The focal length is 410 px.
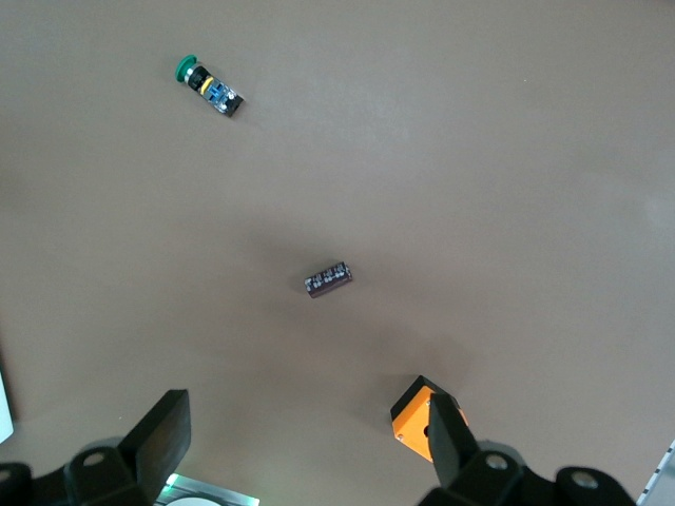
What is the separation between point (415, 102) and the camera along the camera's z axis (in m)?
0.530

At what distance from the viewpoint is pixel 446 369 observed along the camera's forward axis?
0.608m

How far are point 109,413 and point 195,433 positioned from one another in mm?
138

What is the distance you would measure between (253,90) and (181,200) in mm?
178

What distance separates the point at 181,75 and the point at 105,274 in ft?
0.984

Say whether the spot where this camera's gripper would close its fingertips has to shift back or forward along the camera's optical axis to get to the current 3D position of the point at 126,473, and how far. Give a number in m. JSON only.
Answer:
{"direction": "back", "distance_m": 0.060}

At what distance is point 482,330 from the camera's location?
1.950 ft

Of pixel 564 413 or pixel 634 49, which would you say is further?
pixel 564 413

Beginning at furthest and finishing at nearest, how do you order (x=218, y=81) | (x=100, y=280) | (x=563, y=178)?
(x=100, y=280), (x=563, y=178), (x=218, y=81)

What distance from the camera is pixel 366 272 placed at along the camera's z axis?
1.898 ft

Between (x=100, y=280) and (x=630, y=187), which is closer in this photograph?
(x=630, y=187)

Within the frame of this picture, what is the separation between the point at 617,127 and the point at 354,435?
0.575 metres

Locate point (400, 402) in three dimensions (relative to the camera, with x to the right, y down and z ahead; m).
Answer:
(0.090, 0.222, 0.612)

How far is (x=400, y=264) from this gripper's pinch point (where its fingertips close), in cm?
42.5

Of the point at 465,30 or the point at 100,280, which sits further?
the point at 100,280

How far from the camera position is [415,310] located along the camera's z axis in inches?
23.20

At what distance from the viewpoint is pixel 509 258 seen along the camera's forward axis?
572 mm

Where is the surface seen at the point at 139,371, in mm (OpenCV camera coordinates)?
(-305, 178, 616)

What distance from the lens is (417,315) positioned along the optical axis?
0.591m

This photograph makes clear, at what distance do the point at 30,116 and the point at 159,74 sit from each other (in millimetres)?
186

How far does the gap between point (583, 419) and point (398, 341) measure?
317 millimetres

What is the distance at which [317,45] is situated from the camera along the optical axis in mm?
517

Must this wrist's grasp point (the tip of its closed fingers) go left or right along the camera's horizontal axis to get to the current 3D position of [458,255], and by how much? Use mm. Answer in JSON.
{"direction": "right", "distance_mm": 176}

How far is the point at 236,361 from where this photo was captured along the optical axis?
0.610 metres

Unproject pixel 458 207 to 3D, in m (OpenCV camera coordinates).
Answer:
(0.161, -0.065, 0.558)

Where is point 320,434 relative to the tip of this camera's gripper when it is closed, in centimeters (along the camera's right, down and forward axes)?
(-2.0, 22.1, 47.0)

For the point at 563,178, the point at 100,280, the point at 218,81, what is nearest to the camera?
the point at 218,81
